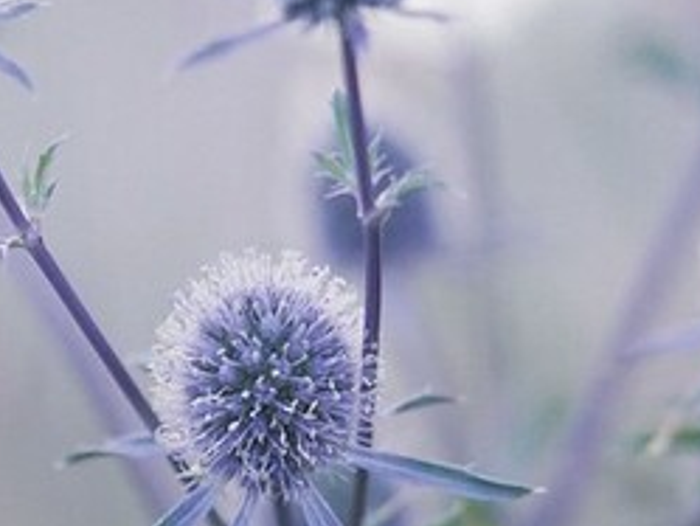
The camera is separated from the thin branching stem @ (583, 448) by 12.9 in.
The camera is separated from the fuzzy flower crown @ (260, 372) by 10.4 in.
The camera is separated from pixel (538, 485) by 13.2 in.
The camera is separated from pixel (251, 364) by 10.4 in.
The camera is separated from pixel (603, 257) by 15.3 in.
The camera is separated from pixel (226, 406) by 10.4 in.
